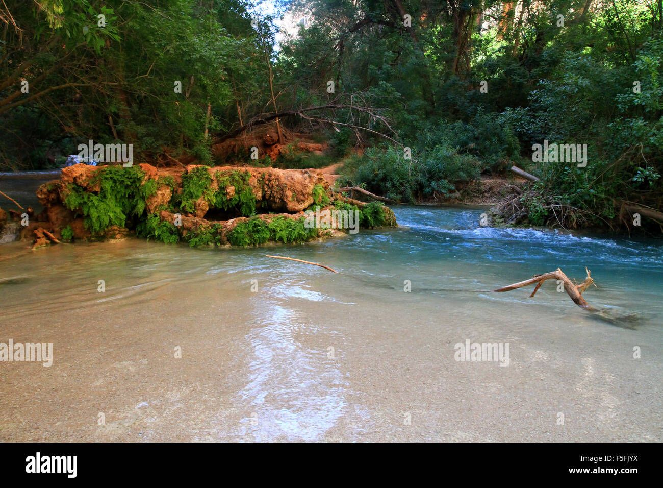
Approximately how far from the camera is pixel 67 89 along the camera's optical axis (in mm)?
14109

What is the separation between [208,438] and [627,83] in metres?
13.6

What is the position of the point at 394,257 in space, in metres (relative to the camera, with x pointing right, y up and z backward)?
(1.43, -0.31, -9.91)

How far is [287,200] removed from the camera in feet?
38.6

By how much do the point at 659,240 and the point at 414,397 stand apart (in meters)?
12.0

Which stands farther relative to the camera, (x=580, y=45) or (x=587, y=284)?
(x=580, y=45)

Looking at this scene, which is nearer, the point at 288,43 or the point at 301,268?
the point at 301,268

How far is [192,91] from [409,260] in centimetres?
1057

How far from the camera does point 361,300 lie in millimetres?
6434

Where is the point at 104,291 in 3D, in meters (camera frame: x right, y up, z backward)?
(-3.41, -0.72, -6.52)

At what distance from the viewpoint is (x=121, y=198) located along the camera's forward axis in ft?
34.9

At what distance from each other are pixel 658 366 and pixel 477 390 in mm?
1964

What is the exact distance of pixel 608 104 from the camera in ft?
40.2

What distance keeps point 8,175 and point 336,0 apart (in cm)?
2461

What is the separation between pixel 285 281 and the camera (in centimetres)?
750

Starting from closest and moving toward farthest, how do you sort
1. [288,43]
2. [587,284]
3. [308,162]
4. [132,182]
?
[587,284] < [132,182] < [308,162] < [288,43]

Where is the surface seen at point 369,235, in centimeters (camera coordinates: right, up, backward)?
(110, 24, -1265)

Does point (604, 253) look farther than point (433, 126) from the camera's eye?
No

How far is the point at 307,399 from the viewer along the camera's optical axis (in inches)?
139

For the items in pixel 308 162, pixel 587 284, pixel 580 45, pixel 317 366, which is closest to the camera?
pixel 317 366

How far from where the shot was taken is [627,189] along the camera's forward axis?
495 inches

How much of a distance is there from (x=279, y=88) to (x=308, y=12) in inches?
443
